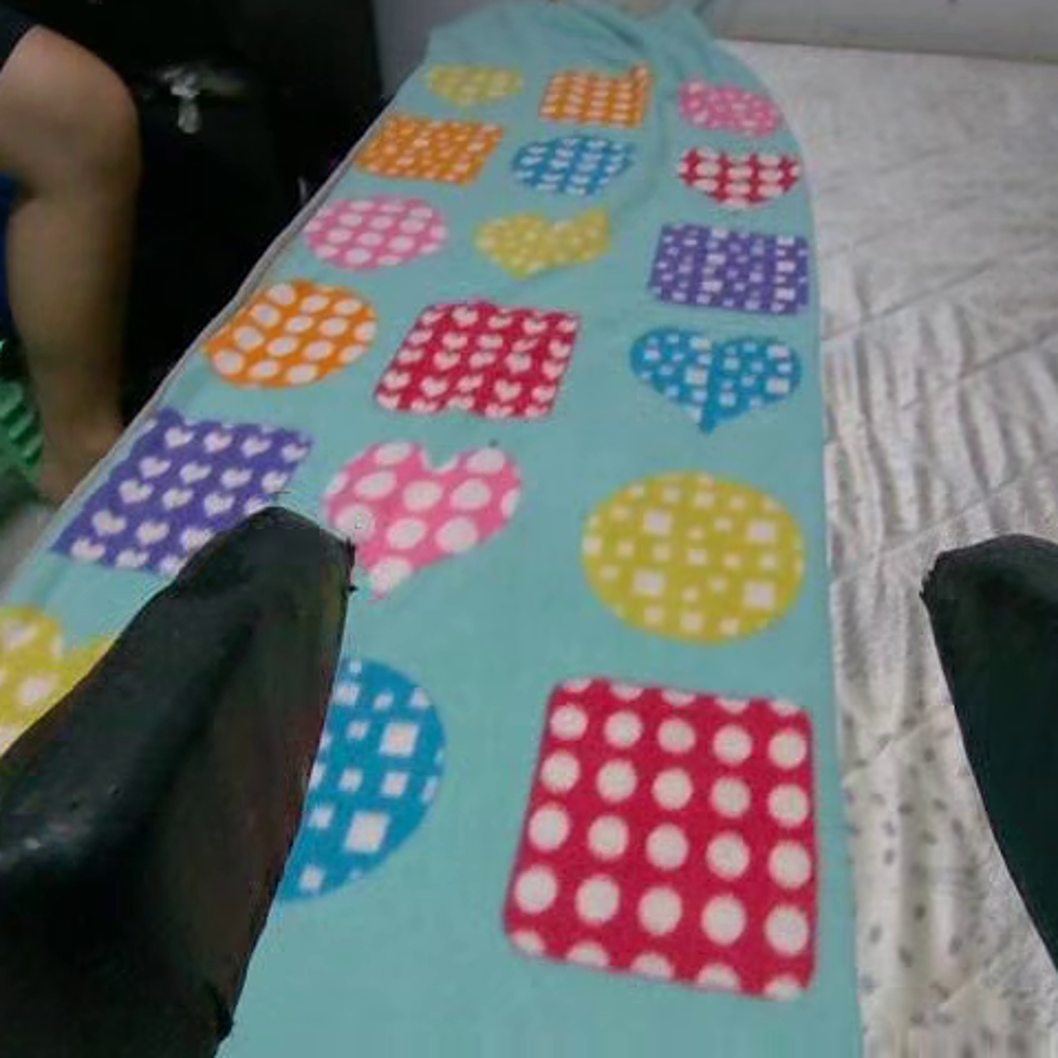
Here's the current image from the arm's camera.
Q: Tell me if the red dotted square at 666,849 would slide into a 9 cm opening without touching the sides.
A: Nope
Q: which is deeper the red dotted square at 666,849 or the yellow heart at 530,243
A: yellow heart
